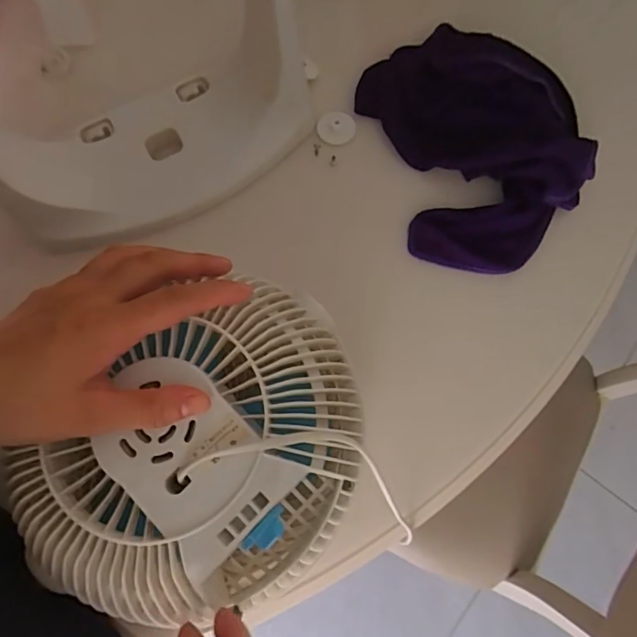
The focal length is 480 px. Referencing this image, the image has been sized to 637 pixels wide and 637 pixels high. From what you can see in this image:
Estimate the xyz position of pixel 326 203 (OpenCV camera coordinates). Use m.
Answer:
(0.008, -0.107, 0.441)

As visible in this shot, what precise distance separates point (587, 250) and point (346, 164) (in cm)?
22.5

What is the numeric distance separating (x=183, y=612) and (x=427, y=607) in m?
0.888

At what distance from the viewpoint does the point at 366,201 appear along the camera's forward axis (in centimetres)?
43.6

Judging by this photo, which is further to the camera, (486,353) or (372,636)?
(372,636)

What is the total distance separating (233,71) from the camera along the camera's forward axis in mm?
431

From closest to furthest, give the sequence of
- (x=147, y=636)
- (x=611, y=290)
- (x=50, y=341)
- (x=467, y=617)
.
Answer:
1. (x=50, y=341)
2. (x=147, y=636)
3. (x=611, y=290)
4. (x=467, y=617)

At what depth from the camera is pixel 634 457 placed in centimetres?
102.1

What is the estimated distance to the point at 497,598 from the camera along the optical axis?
946 millimetres

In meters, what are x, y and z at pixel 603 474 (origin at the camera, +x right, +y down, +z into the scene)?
(0.635, 0.348, 1.060)

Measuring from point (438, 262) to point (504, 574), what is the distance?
1.519ft

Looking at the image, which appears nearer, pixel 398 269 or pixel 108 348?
pixel 108 348

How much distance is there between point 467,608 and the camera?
0.953 metres

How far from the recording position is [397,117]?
44.0 cm

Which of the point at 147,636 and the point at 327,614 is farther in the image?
the point at 327,614

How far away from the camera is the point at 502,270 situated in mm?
403

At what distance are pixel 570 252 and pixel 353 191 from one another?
0.638ft

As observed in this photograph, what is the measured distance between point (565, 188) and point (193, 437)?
350 millimetres

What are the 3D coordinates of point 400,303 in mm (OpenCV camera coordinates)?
(71, -13, 415)

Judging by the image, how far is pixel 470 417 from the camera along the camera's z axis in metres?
0.374

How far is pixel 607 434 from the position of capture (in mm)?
1053

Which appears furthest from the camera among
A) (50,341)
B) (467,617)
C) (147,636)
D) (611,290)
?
(467,617)

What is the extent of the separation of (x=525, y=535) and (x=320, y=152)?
0.555 metres
